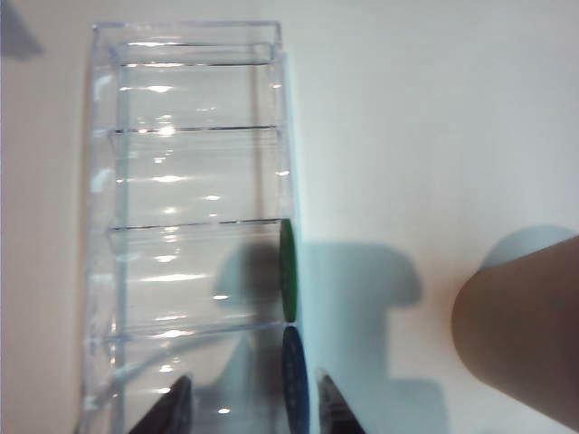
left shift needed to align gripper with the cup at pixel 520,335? Nope.
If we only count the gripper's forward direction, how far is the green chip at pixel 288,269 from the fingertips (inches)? 2.0 in.
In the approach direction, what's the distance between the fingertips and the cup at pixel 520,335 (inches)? 1.0 in.
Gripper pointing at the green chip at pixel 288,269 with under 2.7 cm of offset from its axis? Yep.
